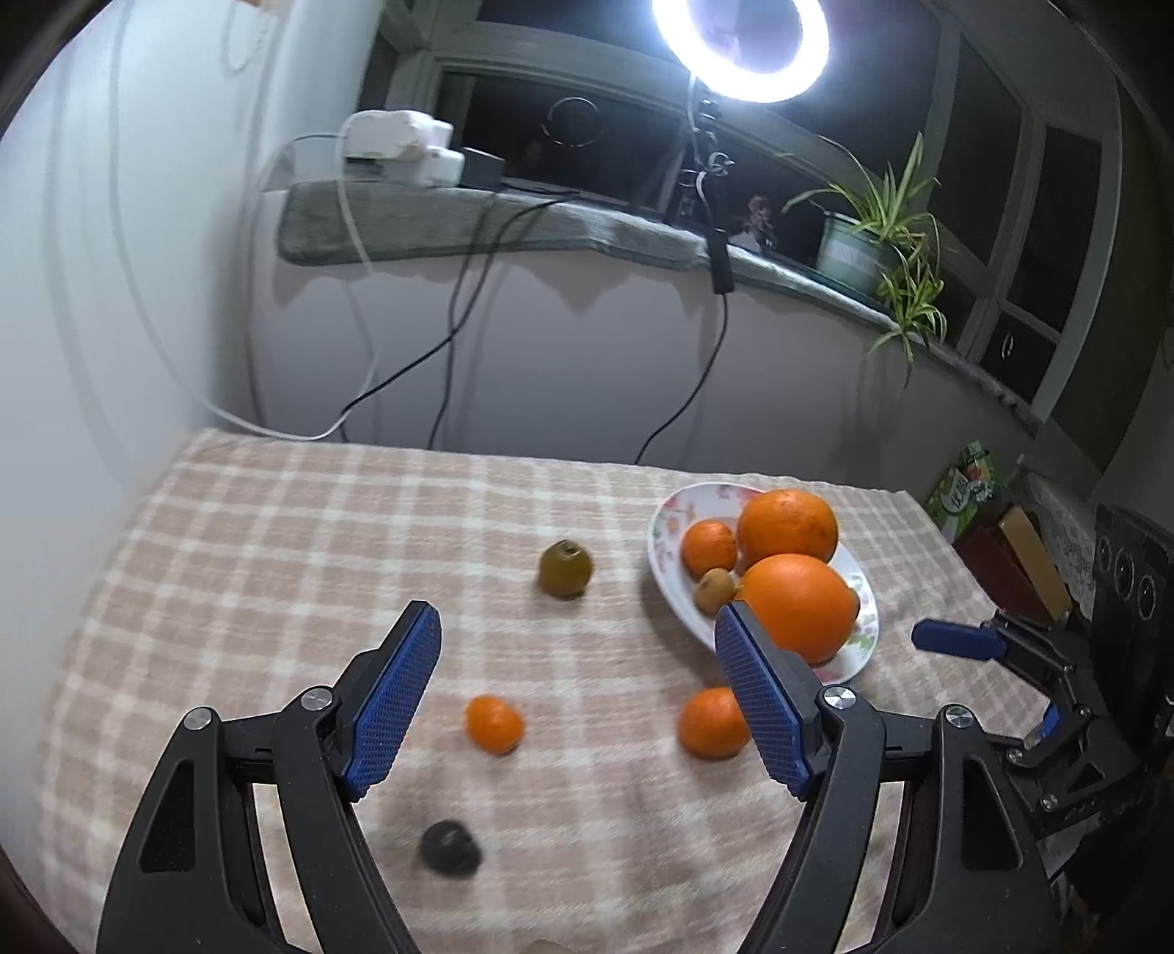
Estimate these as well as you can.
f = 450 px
Suppose a toy car drives from the potted plant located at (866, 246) straight to the photo's left side. Does it have to cross the middle of the photo?

Yes.

In the picture, is moving to the potted plant from the centre a move towards or away from the right edge?

Towards.

If the two objects were actually the same size, which would look bigger in the image, the small orange fruit located at (711, 726) or the potted plant?

The small orange fruit.

Would the small orange fruit located at (711, 726) need a longer hook than the potted plant to pull it in to the camera?

No.

